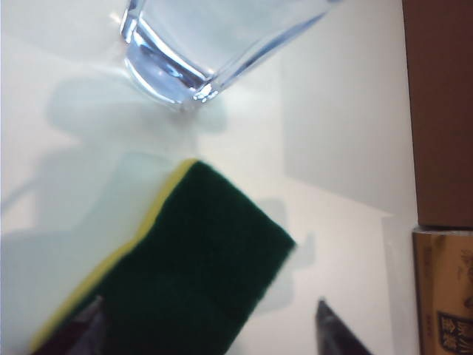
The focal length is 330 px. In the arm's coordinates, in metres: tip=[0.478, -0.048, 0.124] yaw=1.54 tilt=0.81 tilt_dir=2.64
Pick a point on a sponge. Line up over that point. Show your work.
Sponge: at (193, 259)
Going straight down, the gripper lands at: (153, 282)
Error right in the image ≈ 0.020 m
Error up in the image ≈ 0.011 m
Image right, in the arm's axes = (cos(yaw), sin(yaw)) = (cos(1.54), sin(1.54)) = (0.031, 1.000)
Image up, in the arm's axes = (-sin(yaw), cos(yaw)) = (-1.000, 0.031)
Move = error right · image right + error up · image up = 0.020 · (0.031, 1.000) + 0.011 · (-1.000, 0.031) = (-0.010, 0.020) m
New position = tip + move = (0.478, -0.048) + (-0.010, 0.020) = (0.468, -0.028) m
Distance to move = √((-0.010)² + 0.020²) = 0.022 m
Lined up before the move (within 0.02 m)? 0.022 ≥ 0.02, so no
